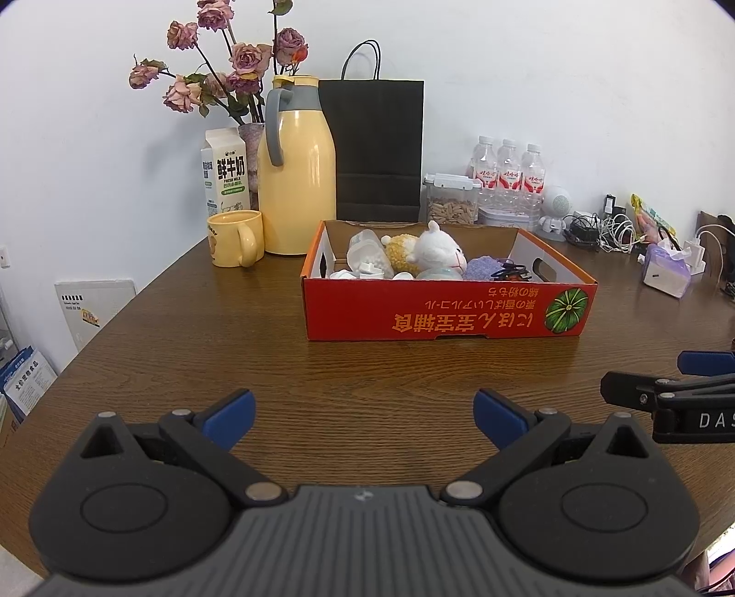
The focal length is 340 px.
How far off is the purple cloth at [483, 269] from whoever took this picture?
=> Approximately 44.4 cm.
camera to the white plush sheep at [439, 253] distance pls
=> Approximately 35.5 cm.
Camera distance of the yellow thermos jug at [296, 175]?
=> Maybe 51.6 cm.
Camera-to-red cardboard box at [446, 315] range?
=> Looks like 33.6 cm.
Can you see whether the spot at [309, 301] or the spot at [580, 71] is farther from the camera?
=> The spot at [580, 71] sits farther back.
